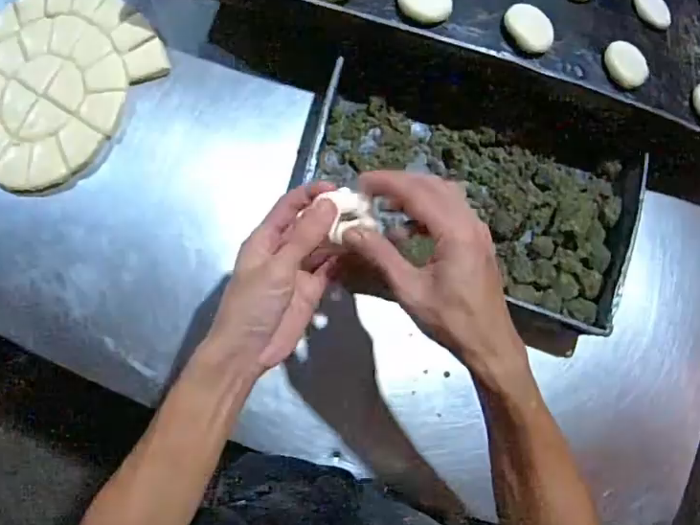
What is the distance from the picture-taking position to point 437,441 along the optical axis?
599 millimetres

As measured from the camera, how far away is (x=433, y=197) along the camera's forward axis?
1.305 feet

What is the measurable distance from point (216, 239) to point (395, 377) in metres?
0.239

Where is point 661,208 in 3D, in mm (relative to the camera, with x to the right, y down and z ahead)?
(401, -58, 676)

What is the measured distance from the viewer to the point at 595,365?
0.641m

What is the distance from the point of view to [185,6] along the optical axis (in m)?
0.657

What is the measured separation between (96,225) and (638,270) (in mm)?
633

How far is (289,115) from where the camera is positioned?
65.0cm

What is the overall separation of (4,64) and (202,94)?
258mm

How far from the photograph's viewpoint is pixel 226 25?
652 millimetres

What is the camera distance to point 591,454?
2.050 ft

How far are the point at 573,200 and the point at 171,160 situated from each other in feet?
1.501

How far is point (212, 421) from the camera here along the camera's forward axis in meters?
0.410

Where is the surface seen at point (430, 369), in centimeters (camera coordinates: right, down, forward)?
(8.8, 11.5, 62.3)

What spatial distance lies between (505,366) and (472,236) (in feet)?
0.294

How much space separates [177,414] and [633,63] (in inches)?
23.75

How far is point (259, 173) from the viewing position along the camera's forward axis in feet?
2.073

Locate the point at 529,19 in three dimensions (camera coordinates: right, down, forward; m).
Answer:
(0.210, -0.264, 0.604)
